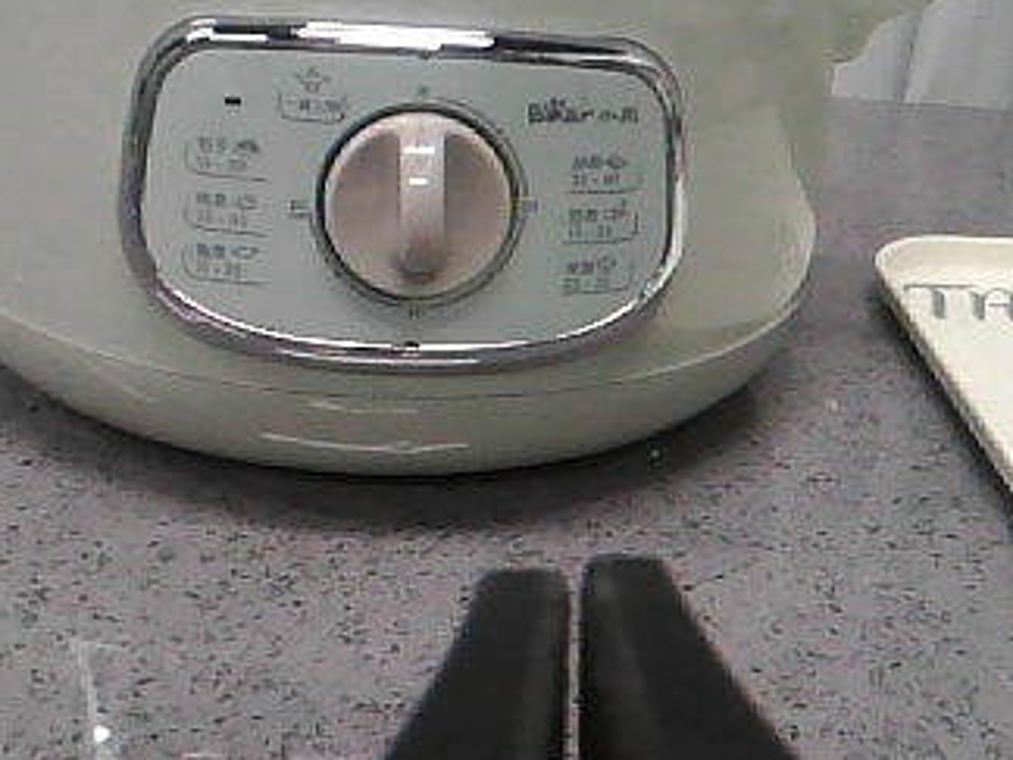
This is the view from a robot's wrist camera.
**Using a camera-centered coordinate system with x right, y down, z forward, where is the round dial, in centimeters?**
(-2.6, -1.8, 30.6)

